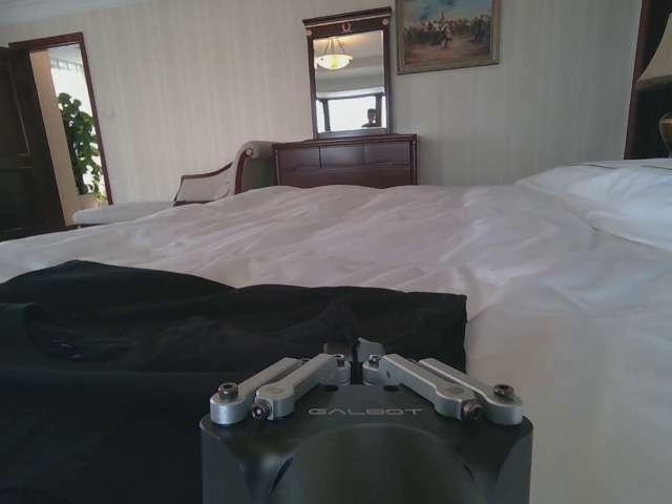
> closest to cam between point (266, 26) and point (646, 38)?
point (646, 38)
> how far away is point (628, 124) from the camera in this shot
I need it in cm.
303
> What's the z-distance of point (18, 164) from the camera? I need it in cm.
430
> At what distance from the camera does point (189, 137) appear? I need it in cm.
403
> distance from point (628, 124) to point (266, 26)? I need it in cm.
303
